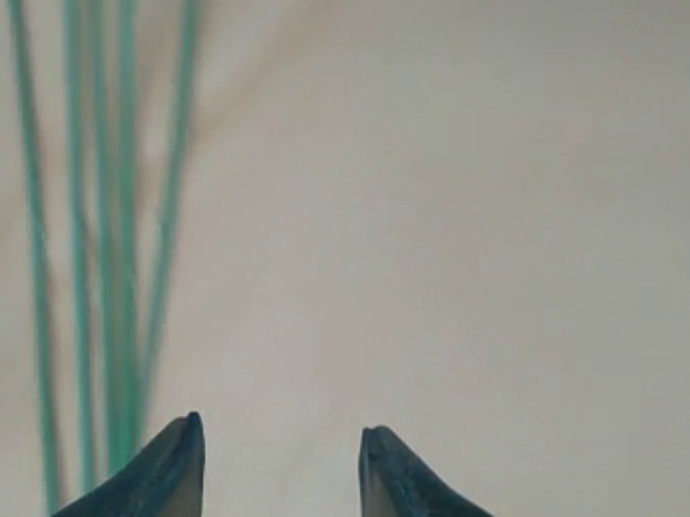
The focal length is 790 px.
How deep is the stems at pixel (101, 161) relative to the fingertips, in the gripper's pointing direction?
Approximately 19.1 cm
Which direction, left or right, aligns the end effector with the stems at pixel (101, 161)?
Left
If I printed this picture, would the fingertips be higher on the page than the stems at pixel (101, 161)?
No
